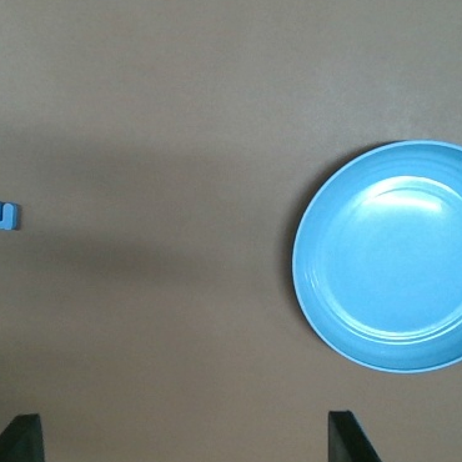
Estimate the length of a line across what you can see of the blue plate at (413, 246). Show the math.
Real span ≈ 19.6 cm
Edge pixels: (413, 141), (413, 371)
Apparent span = 371 − 141 = 230 px
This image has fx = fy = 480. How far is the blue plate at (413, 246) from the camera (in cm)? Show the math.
Depth = focal length × real span / apparent span = 480 × 19.6 / 230 = 40.9 cm
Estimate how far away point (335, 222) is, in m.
0.408
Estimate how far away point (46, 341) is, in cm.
45.1
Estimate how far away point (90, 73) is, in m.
0.400
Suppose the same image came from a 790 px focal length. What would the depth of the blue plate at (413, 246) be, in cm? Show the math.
Depth = focal length × real span / apparent span = 790 × 19.6 / 230 = 67.3 cm
